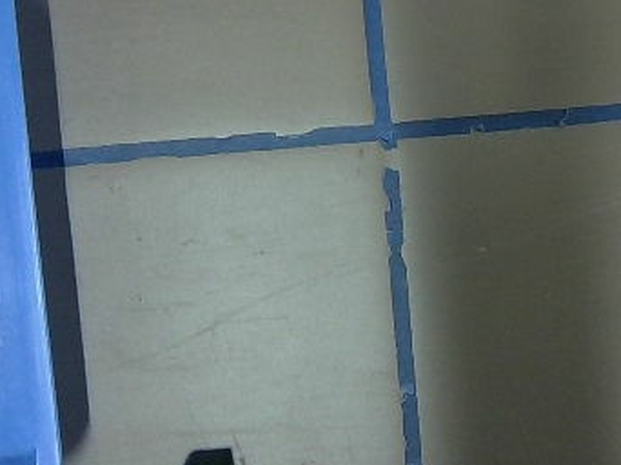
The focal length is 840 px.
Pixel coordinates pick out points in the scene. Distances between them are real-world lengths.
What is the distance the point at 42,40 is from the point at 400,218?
225 millimetres

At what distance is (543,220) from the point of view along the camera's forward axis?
47.9cm

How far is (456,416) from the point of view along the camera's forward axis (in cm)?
51.1

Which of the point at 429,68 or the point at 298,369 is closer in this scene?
the point at 429,68

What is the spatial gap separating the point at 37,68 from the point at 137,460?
0.239 metres

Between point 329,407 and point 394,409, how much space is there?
3.9 cm

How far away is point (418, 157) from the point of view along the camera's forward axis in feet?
1.572

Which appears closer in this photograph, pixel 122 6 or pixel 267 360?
pixel 122 6

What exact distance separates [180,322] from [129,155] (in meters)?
0.102

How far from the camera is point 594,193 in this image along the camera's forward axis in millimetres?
473

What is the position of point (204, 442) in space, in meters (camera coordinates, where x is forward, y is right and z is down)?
(0.531, -0.062, 0.125)

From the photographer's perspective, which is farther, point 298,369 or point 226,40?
point 298,369

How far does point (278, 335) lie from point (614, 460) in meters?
0.218

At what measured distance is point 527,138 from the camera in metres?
0.470

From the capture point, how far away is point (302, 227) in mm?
495

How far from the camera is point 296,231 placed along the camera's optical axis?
0.496m

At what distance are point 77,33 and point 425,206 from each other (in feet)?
0.719

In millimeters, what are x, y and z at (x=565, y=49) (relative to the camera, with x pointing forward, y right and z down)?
(457, 144, -103)

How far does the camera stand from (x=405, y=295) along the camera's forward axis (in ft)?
1.633

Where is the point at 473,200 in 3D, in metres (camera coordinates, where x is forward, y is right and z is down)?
(0.481, 0.094, -0.018)

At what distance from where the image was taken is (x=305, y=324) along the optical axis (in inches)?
20.00
